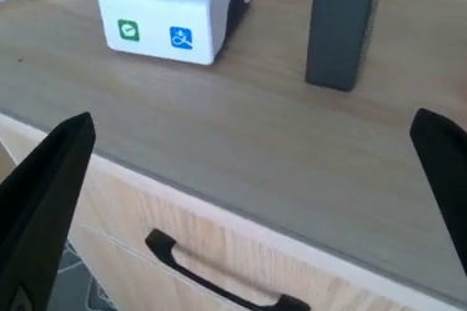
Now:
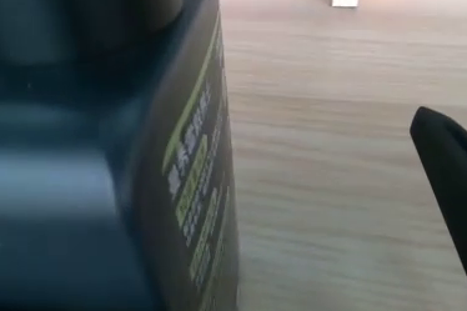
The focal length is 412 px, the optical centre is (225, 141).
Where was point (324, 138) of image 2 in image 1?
[416, 15]
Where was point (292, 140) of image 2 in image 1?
[398, 14]
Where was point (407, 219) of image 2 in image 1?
[451, 52]
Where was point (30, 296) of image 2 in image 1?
out of view
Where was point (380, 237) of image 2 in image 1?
[435, 56]
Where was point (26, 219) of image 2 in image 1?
out of view
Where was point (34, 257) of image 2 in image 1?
out of view
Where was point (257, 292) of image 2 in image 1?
[372, 67]
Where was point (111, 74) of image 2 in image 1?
out of view
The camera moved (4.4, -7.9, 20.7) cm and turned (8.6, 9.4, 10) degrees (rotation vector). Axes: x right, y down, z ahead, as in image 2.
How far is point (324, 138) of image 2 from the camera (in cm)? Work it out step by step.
Match in image 1: (416, 15)
Lens distortion: small
Without the rotation = (416, 15) rotated by (-8.6, -9.4, -10) degrees = (317, 62)
Parallax in y = 62 - 138 = -76 px
Pixels from centre = 62 - 141 = -79 px
Depth = (focal length · move down - pixels from centre · move ahead) / parallax = (412 · (-7.9) - (-79) · 20.7) / (-76) = (-3254.8 - (-1635.3)) / (-76) = -1619.5 / (-76) = 21.3 cm
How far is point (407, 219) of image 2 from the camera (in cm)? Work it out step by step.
Match in image 1: (451, 52)
Lens distortion: small
Without the rotation = (451, 52) rotated by (-8.6, -9.4, -10) degrees = (354, 90)
Parallax in y = 90 - 219 = -129 px
Pixels from centre = 90 - 141 = -51 px
Depth = (focal length · move down - pixels from centre · move ahead) / parallax = (412 · (-7.9) - (-51) · 20.7) / (-129) = (-3254.8 - (-1055.7)) / (-129) = -2199.1 / (-129) = 17.0 cm
